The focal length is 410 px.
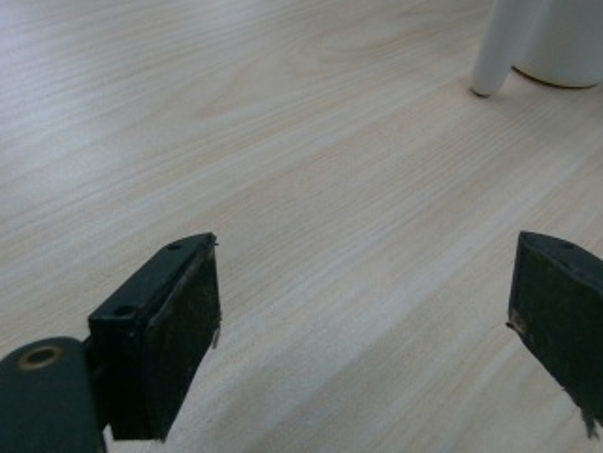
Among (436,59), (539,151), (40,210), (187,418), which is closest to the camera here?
(187,418)

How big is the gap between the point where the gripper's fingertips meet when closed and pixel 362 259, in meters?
0.041

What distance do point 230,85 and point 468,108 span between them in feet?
0.411

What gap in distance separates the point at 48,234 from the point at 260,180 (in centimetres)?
8.2

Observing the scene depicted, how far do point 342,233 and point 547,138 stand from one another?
0.403 feet

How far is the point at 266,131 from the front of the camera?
0.642 ft

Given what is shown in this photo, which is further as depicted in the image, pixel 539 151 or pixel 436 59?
pixel 436 59

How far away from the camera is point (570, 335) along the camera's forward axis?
0.074 meters

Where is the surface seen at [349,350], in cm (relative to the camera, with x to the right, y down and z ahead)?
(1.6, 4.0, 13.2)

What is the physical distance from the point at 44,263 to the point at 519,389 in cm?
16.6

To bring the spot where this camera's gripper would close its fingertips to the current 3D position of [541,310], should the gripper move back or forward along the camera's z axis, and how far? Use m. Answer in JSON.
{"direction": "back", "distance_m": 0.030}

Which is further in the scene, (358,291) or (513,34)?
(513,34)

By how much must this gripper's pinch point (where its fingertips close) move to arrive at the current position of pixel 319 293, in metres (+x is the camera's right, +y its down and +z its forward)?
(-0.012, 0.016, 0.032)

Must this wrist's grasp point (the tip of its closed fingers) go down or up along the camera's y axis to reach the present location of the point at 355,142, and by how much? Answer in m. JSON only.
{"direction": "up", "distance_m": 0.047}

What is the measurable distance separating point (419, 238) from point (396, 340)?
44 millimetres

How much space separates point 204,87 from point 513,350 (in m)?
0.185

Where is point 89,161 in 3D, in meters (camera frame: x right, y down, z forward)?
(-0.090, -0.028, 0.182)

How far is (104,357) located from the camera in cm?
6.6

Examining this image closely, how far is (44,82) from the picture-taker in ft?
0.704

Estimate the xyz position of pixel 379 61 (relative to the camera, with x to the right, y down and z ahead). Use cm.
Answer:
(4.6, -9.6, 23.4)

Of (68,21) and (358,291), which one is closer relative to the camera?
(358,291)

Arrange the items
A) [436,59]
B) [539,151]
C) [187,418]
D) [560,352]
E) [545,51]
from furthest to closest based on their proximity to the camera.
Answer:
[436,59] > [545,51] > [539,151] > [187,418] > [560,352]

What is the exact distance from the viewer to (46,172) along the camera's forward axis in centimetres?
17.8

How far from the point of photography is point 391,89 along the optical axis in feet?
0.714

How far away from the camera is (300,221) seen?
163mm

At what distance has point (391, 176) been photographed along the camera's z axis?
0.588 ft

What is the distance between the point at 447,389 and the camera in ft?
0.408
